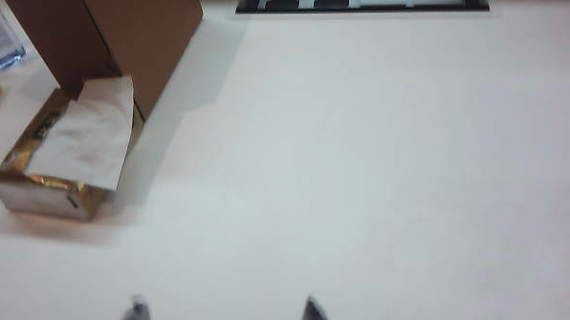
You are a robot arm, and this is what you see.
sideways move to the cardboard box at (107,8) (cm)	left: 17
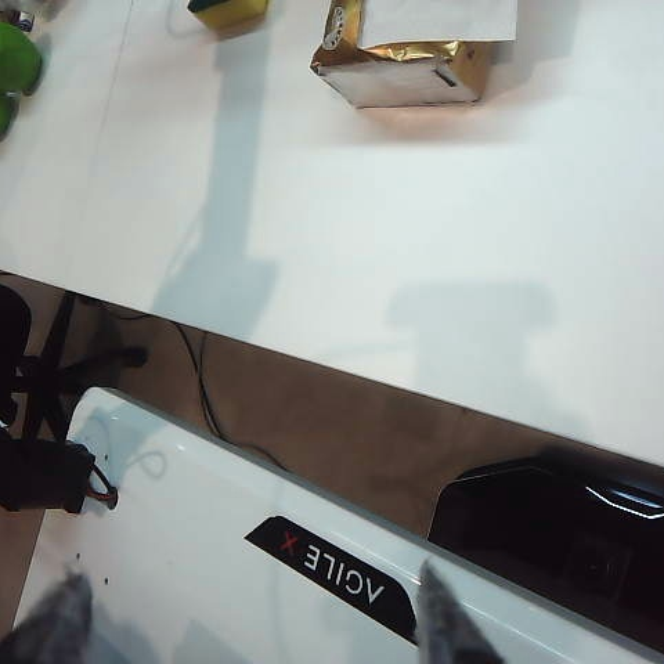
sideways move to the cardboard box at (433,56) (cm)	right: 7
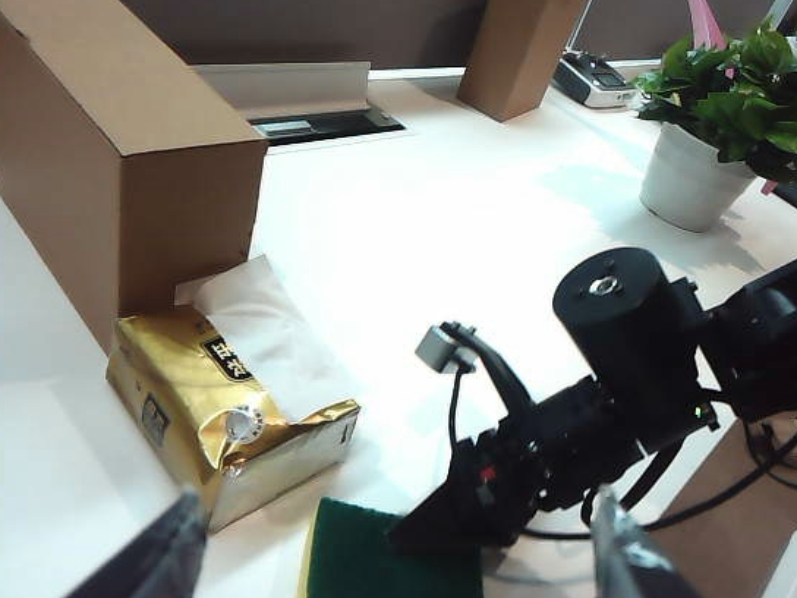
sideways move to the cardboard box at (129,166) (cm)	left: 18
